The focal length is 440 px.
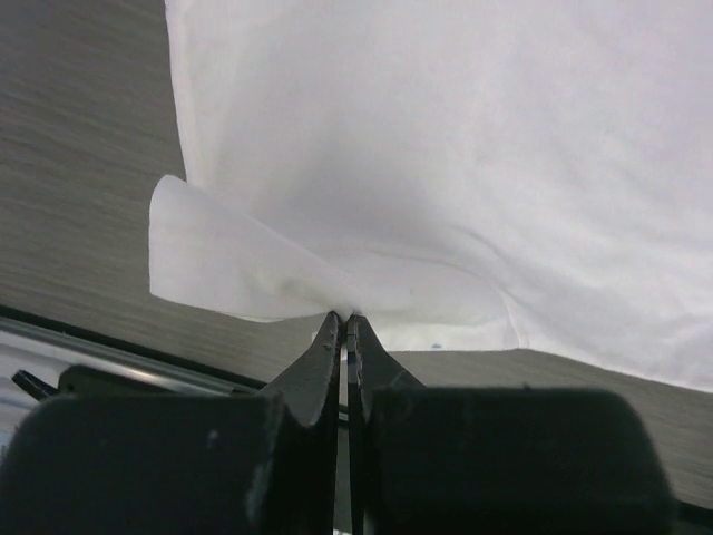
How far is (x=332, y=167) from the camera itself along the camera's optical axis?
30.6cm

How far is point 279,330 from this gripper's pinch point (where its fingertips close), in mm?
201

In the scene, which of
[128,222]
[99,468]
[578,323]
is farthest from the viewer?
[578,323]

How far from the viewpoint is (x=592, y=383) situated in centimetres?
35.9

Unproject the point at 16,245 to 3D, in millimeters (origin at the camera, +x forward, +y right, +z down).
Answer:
(316, -249, -18)

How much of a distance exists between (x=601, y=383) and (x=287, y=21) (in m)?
0.363

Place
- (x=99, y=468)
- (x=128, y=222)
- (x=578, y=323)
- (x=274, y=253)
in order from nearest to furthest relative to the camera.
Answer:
(x=99, y=468) < (x=274, y=253) < (x=128, y=222) < (x=578, y=323)

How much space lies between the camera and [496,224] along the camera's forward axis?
0.319m

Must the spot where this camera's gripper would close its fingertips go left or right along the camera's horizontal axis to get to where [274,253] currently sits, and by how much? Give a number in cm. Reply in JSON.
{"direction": "left", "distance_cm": 3.1}

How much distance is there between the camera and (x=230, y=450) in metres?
0.031

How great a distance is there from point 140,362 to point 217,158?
0.563 feet

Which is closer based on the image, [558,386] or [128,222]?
[128,222]

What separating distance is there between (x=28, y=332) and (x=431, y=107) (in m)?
0.343

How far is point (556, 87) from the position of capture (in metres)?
0.293

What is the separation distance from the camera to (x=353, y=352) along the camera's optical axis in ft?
0.351

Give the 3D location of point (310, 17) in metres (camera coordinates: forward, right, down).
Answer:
(0.279, -0.030, -0.163)

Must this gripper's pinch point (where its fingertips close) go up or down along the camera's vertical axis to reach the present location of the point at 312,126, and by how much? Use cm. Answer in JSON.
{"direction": "up", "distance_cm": 11.6}

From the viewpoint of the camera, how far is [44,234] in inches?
12.35

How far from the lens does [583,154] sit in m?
0.306

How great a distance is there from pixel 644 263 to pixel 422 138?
19.5cm

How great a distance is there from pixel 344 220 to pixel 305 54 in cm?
11.3

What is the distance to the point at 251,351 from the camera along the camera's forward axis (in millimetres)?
344

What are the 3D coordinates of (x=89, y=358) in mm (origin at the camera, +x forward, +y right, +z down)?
(337, -208, 69)

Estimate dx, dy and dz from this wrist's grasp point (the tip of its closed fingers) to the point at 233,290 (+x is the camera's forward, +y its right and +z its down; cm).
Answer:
(3.9, -5.0, -0.9)

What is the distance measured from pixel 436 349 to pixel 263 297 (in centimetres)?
19.7

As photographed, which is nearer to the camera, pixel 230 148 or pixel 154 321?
pixel 230 148
